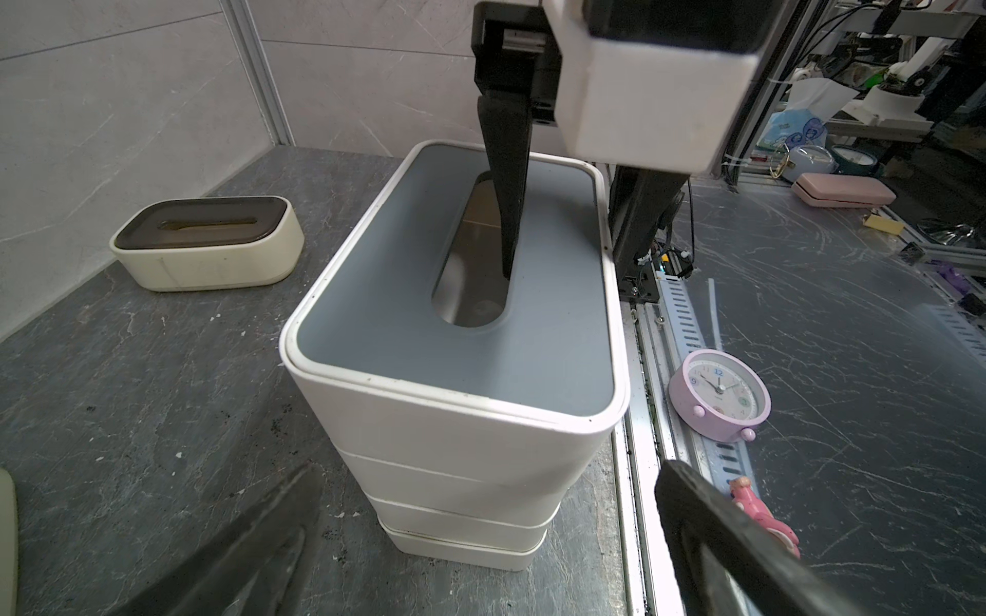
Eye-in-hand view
Moving forward 9 cm along where it's aimed, does the hand stay short of the top box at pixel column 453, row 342?
(A) Yes (B) No
Answer:
B
How far does the top box sit to either side of the jaws? Answer in centimetres.
Answer:
left 1.3 cm
In the wrist image, what vertical offset does the top box have from the end effector's pointing axis? Answer in centimetres.
Answer:
up 2.0 cm
